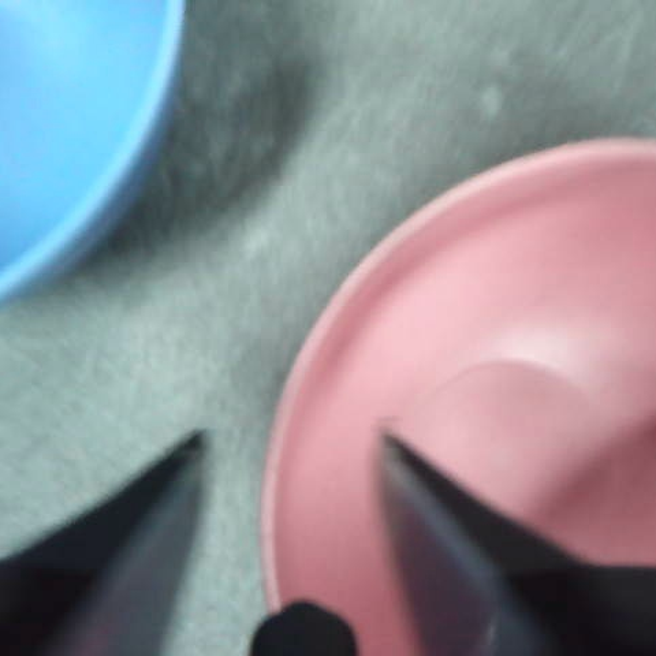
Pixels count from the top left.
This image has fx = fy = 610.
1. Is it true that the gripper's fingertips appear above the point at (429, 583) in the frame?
Yes.
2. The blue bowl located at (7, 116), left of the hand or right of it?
Left.
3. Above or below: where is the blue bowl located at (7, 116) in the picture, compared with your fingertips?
Above.
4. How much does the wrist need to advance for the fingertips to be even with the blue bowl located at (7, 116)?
Approximately 8.0 cm.
